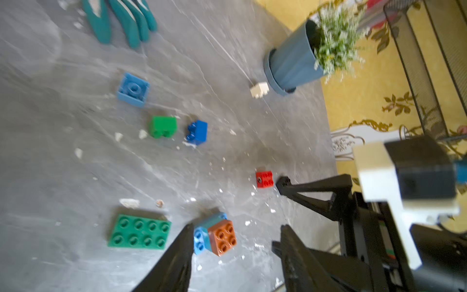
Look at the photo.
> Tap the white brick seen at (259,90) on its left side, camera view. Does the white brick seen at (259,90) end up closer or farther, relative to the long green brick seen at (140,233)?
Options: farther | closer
farther
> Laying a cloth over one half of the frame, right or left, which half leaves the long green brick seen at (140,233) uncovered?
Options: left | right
right
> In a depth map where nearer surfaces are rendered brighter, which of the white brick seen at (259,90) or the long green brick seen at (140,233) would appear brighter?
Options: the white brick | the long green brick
the long green brick
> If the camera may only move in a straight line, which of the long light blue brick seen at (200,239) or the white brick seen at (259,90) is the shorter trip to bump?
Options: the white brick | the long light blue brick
the long light blue brick
